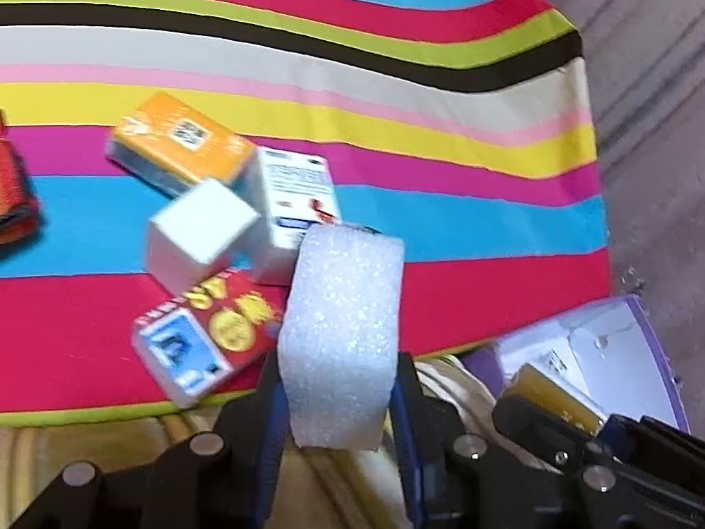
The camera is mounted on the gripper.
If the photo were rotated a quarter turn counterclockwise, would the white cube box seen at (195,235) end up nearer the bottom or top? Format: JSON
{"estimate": "bottom"}
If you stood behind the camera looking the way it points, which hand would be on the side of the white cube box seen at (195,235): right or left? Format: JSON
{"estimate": "left"}
